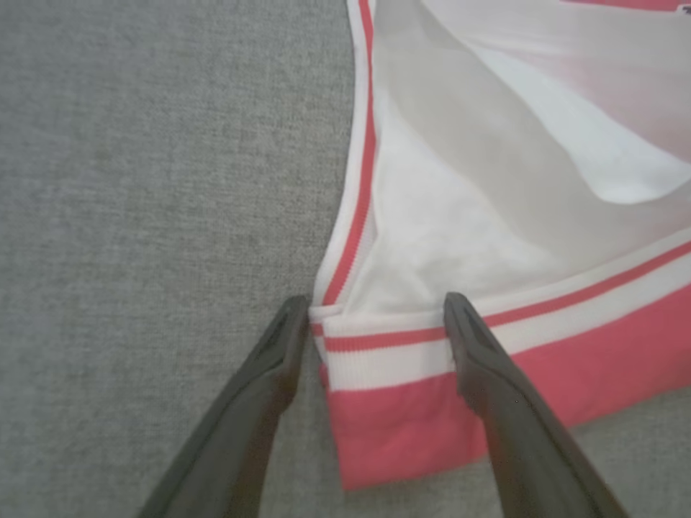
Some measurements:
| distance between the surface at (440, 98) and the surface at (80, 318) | 12.4 centimetres. |
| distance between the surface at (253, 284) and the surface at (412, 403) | 5.5 centimetres. |
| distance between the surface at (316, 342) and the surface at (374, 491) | 4.4 centimetres. |
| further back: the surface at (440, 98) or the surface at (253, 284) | The surface at (440, 98). |
